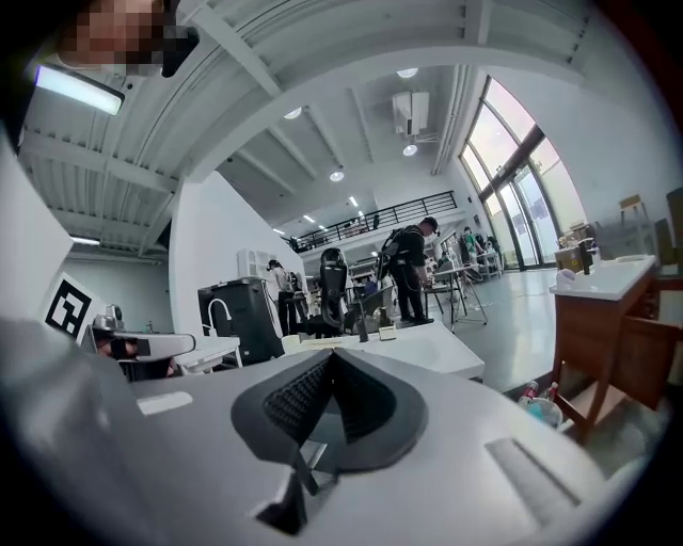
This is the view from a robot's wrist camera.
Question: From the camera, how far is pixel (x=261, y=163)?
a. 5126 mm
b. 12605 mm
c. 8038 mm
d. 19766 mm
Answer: a

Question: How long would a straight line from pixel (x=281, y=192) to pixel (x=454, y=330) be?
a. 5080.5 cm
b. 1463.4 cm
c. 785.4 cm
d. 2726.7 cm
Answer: c

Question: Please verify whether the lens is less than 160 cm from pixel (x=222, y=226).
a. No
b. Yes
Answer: a

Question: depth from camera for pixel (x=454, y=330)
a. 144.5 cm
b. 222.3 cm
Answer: a

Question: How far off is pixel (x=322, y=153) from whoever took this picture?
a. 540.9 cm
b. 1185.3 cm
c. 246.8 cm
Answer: a

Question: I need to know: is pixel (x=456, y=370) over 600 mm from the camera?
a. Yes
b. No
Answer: b

